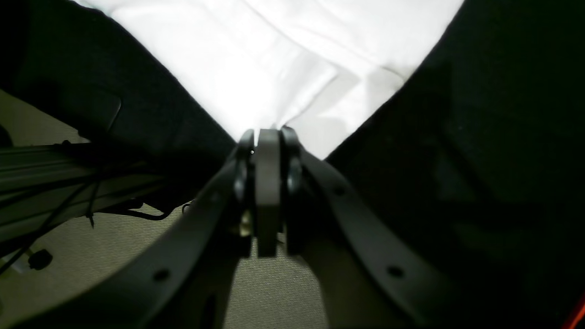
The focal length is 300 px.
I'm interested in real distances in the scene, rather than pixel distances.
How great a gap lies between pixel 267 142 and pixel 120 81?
0.593 ft

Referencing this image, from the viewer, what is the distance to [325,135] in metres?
0.178

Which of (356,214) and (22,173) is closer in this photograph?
(356,214)

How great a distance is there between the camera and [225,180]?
0.282ft

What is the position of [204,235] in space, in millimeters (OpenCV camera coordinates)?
(-20, 16, 67)

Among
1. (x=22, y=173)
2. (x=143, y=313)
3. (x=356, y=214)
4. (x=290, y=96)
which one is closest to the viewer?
(x=143, y=313)

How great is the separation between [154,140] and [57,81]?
0.098 m

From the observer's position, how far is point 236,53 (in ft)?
0.591

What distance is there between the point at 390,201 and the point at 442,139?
0.050 meters

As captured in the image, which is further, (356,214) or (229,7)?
(229,7)

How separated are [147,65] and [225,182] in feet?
0.575

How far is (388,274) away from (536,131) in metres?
0.179

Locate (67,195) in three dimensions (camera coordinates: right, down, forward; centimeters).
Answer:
(-21.9, 3.0, 28.1)

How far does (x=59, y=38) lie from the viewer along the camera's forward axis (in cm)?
22.4

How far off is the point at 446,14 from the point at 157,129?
207 millimetres

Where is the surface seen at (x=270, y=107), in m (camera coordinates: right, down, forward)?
(-0.013, -0.034, 0.177)

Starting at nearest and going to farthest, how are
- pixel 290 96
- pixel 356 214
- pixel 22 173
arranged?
pixel 356 214, pixel 290 96, pixel 22 173

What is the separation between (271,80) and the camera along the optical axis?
0.581ft

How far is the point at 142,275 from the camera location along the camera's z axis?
0.055 meters

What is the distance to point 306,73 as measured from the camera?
0.564 ft

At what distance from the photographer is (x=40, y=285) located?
48.44 inches

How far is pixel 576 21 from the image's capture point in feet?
0.557

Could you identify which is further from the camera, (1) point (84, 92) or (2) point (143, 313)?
(1) point (84, 92)
